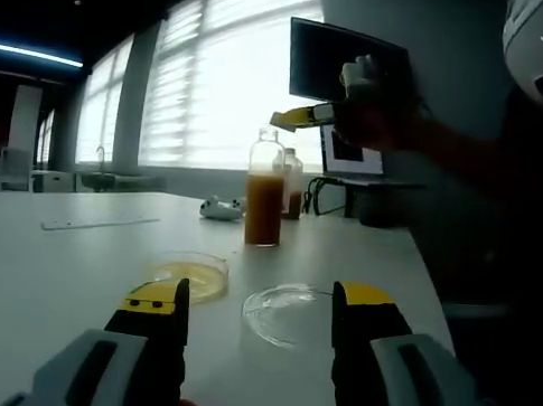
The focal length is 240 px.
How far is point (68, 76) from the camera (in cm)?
341.4
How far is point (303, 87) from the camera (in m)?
0.849
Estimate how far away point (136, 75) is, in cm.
228.6
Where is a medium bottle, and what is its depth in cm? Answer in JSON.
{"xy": [265, 173], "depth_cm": 41.4}
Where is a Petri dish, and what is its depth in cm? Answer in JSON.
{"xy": [206, 270], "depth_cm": 29.1}
